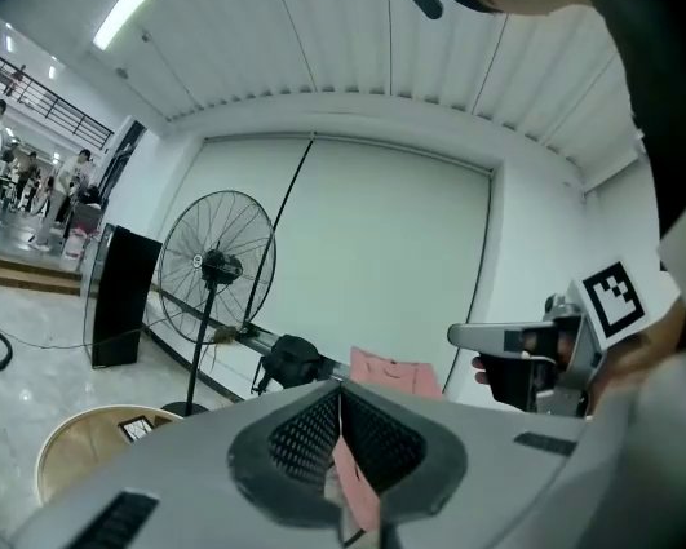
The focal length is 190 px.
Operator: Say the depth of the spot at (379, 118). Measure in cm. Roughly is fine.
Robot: From the viewpoint of this photo, the spot at (379, 118) is 149 cm away.
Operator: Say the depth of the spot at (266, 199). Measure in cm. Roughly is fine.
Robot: From the viewpoint of this photo, the spot at (266, 199) is 184 cm away.
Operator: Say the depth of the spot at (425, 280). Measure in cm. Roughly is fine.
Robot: From the viewpoint of this photo, the spot at (425, 280) is 148 cm away.
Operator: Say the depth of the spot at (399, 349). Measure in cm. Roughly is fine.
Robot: From the viewpoint of this photo, the spot at (399, 349) is 143 cm away.
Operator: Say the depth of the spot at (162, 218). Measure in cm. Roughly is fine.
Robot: From the viewpoint of this photo, the spot at (162, 218) is 205 cm away.
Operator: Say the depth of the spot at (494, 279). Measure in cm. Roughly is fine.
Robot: From the viewpoint of this photo, the spot at (494, 279) is 120 cm away.
